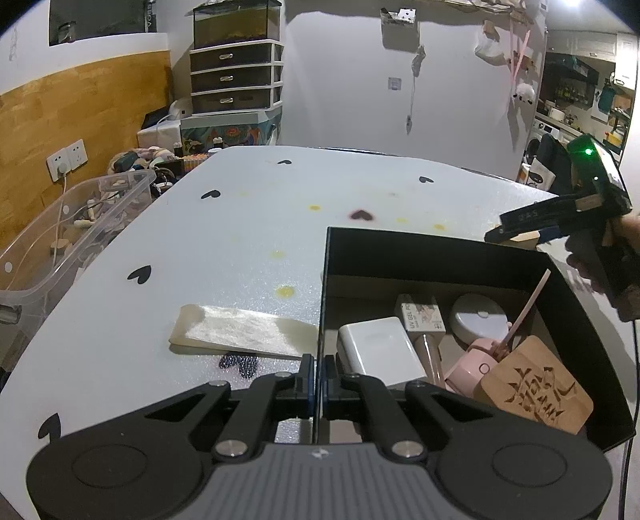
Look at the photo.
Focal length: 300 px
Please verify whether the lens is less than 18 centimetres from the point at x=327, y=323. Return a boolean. false
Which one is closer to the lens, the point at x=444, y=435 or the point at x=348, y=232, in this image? the point at x=444, y=435
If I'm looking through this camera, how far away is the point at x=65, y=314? 22.6 centimetres
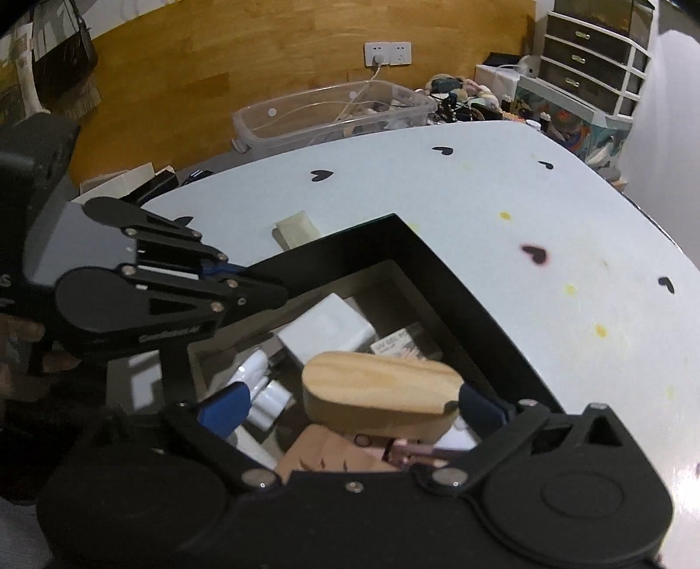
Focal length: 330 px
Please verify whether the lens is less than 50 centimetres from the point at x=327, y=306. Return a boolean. true
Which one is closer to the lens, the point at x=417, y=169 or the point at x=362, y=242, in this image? the point at x=362, y=242
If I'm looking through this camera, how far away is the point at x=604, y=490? 4.1 centimetres
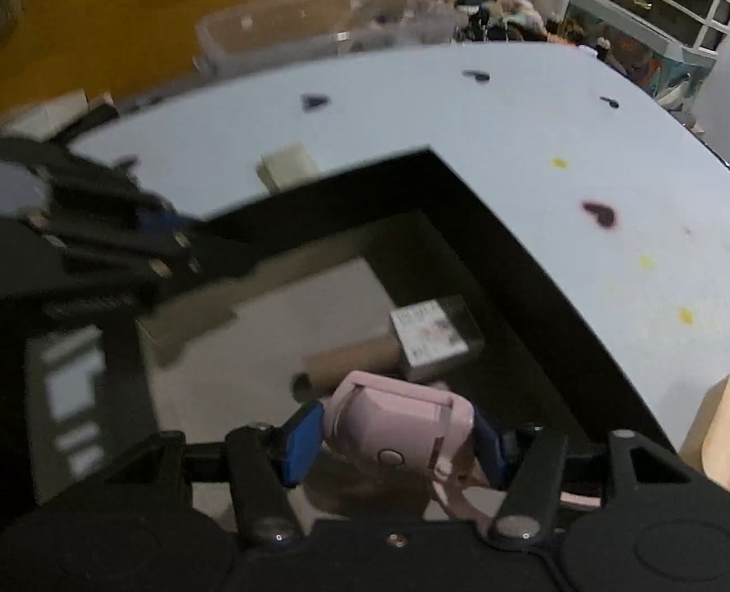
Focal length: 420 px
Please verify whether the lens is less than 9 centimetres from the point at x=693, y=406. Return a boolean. false
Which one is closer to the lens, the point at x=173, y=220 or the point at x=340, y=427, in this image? the point at x=340, y=427
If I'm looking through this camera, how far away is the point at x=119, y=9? 64.2 centimetres
